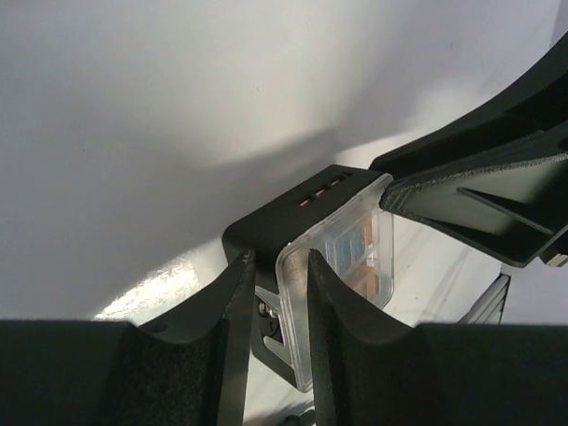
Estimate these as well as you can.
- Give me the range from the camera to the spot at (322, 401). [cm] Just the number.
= 8.5
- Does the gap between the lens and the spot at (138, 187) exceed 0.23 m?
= No
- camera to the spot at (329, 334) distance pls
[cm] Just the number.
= 7.5
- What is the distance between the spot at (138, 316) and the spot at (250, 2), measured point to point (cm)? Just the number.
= 13.0
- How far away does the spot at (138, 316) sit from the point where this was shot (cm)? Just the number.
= 14.0
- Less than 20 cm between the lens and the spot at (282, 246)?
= Yes
